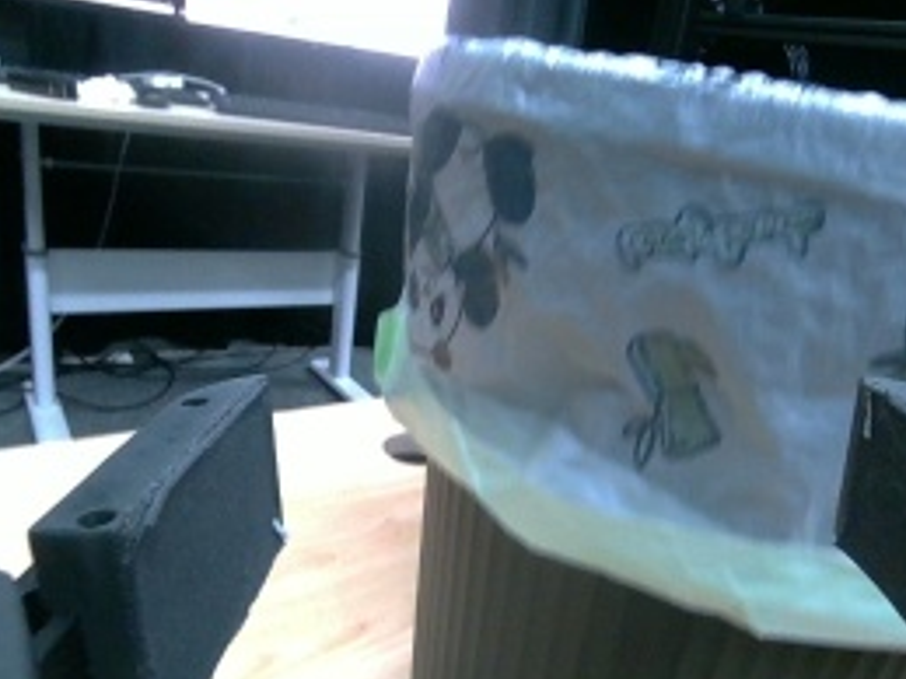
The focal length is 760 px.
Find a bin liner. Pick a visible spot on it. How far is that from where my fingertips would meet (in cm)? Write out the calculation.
Where the fingertips would meet: pixel (548, 430), depth ≈ 11.4 cm
Bin liner: pixel (711, 239), depth ≈ 15.3 cm
Forward = object depth - fingertip depth = 15.3 - 11.4 = 3.9 cm
Right of the fingertips ≈ 3.6 cm
Down from the fingertips ≈ -3.6 cm
Total distance = √(forward² + right² + down²) = √(3.9² + 3.6² + (-3.6)²) = 6.4 cm
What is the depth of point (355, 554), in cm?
43.4
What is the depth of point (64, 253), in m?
1.676
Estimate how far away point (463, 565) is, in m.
0.251
